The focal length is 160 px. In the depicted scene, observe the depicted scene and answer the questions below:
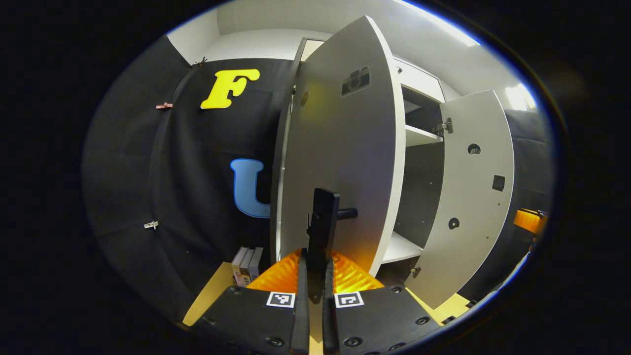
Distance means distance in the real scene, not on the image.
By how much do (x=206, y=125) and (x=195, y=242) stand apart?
0.60m

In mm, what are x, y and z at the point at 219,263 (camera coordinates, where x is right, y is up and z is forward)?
(-467, -461, 565)

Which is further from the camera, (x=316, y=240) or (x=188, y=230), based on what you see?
(x=188, y=230)

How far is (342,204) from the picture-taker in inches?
5.39

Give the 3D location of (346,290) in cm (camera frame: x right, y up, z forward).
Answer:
(1.7, -6.8, 6.4)

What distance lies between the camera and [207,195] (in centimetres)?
53.7

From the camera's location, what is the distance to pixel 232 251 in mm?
575

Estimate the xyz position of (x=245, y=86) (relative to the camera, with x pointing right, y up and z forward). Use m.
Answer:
(-0.294, 0.449, 0.510)

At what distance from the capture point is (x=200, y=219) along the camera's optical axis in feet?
1.75

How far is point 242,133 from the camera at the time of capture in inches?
21.42

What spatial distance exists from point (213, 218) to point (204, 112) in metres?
0.51

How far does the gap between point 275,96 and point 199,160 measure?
427 mm

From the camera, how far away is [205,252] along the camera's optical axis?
0.55 m

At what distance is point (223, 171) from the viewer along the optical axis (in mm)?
544

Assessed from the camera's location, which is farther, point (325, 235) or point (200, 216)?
point (200, 216)

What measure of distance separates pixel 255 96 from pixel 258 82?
0.08 meters

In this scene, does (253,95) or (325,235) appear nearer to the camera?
(325,235)

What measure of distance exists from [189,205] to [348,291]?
0.72 meters

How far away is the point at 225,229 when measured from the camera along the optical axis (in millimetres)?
564

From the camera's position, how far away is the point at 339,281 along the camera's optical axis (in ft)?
0.24

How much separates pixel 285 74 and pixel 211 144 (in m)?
0.46
